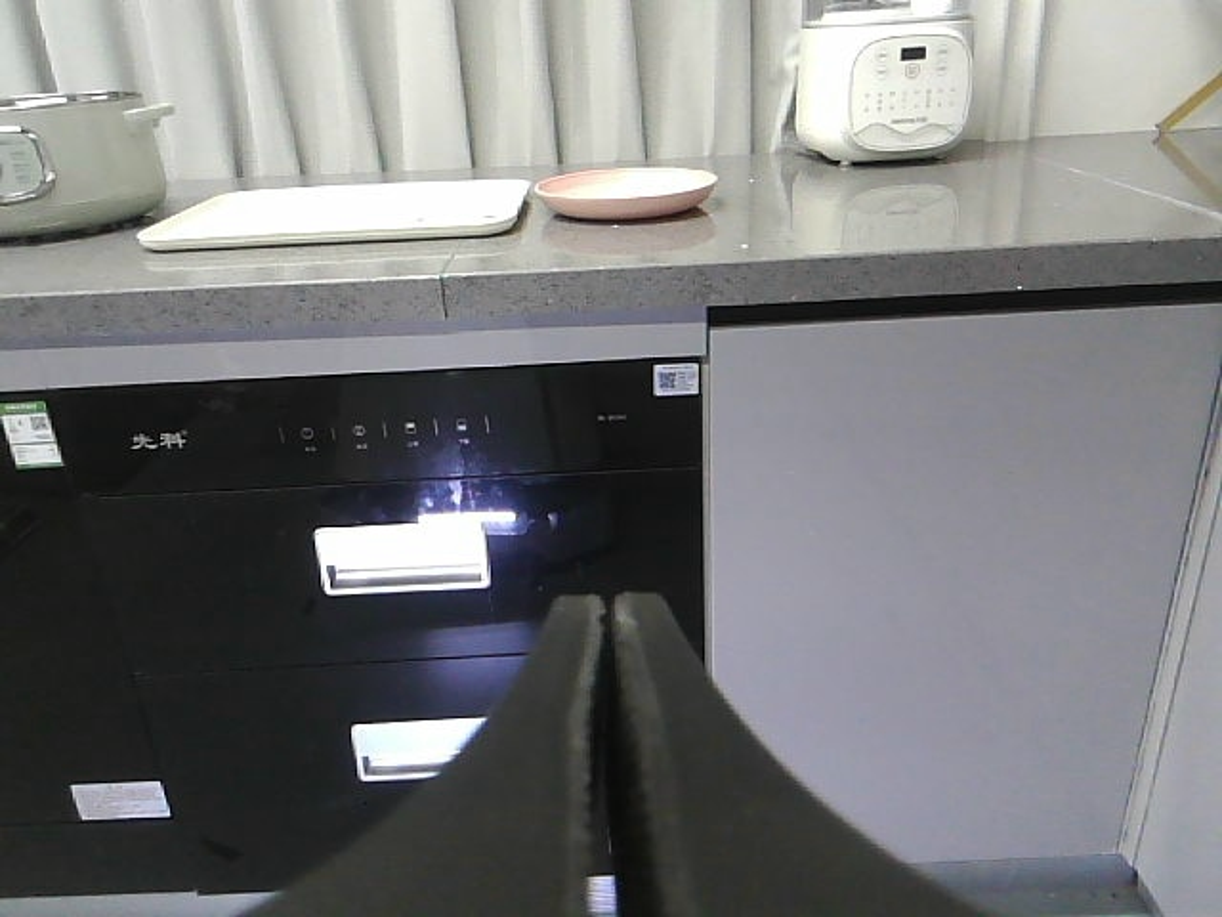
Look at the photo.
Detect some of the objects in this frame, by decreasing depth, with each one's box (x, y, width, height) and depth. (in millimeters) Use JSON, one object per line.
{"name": "white rice cooker", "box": [796, 0, 176, 162], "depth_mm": 1153}
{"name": "pink plate", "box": [535, 166, 183, 54], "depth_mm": 1087}
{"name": "metal cooking pot", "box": [0, 92, 174, 145], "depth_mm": 1009}
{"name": "black dishwasher", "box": [0, 361, 705, 531], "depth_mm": 963}

